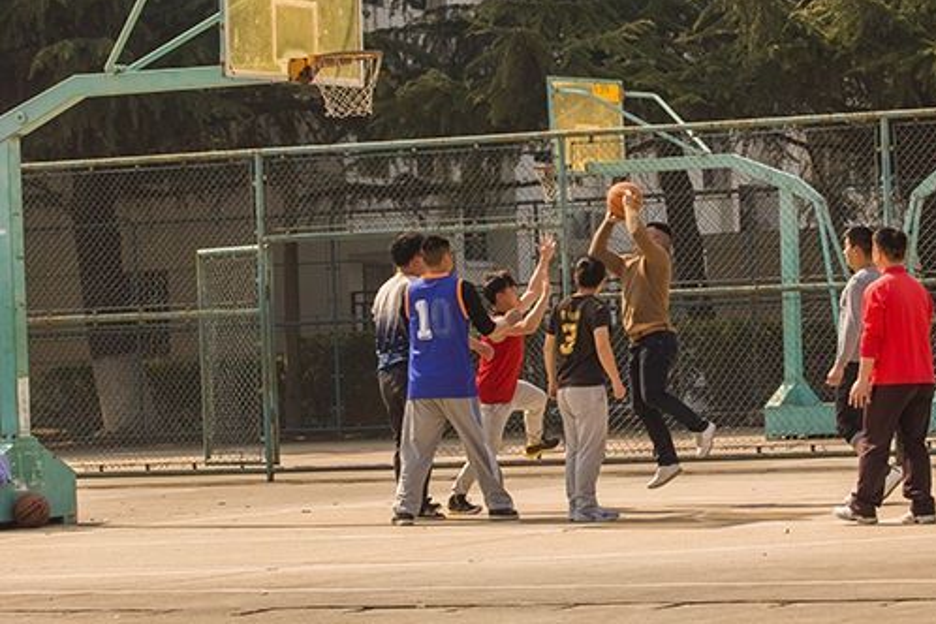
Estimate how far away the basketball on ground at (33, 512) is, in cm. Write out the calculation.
Edges: (12, 510), (50, 510)
Actual span ≈ 27.2 cm
Span in the image = 50 − 12 = 38 px
Focal length ≈ 2630 px
Depth = focal length × actual span ÷ span in the image = 2630 × 27.2 ÷ 38 = 1882.5 cm
